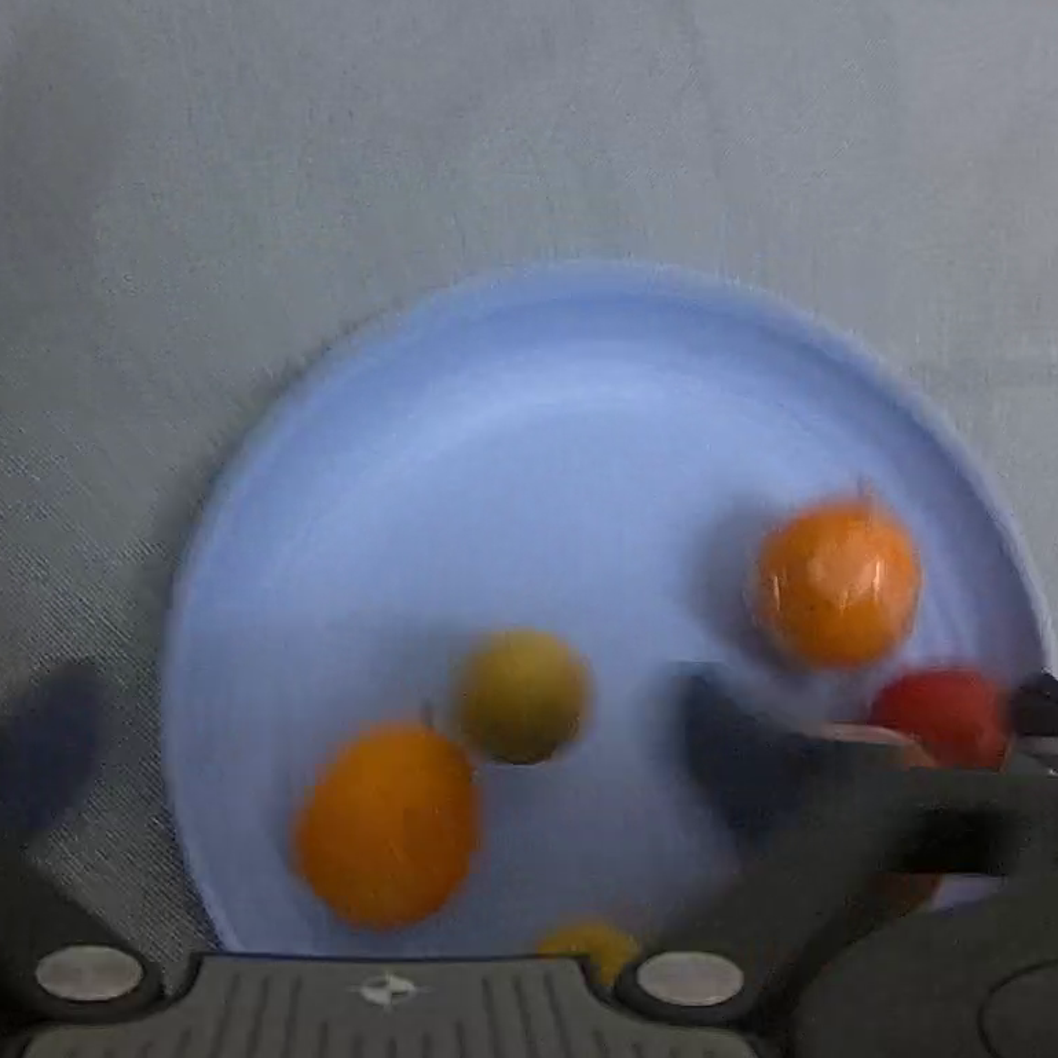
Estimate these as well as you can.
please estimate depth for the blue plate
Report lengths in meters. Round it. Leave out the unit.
0.22

